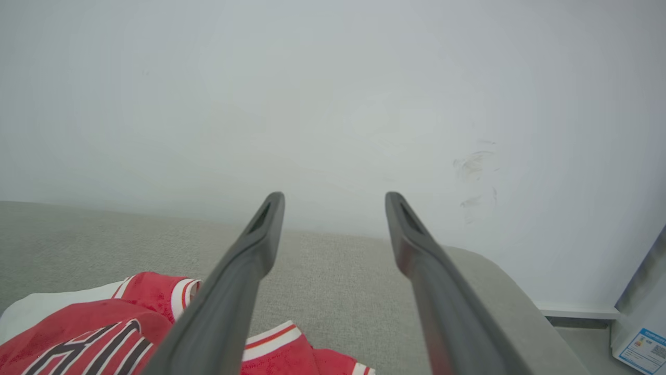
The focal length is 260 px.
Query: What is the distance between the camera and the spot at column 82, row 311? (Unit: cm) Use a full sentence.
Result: The spot at column 82, row 311 is at a depth of 18.6 centimetres.
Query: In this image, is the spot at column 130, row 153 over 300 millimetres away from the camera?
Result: Yes
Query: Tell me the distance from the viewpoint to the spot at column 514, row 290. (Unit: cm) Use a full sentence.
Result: The depth of the spot at column 514, row 290 is 37.2 centimetres.
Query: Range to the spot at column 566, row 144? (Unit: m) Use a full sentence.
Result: From the viewpoint of this photo, the spot at column 566, row 144 is 0.534 metres away.
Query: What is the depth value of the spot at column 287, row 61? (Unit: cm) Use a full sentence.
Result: Looking through the camera, the spot at column 287, row 61 is about 51.7 centimetres away.
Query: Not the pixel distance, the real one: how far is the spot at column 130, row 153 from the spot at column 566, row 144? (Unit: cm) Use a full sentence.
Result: The direct distance between the spot at column 130, row 153 and the spot at column 566, row 144 works out to 101.1 centimetres.
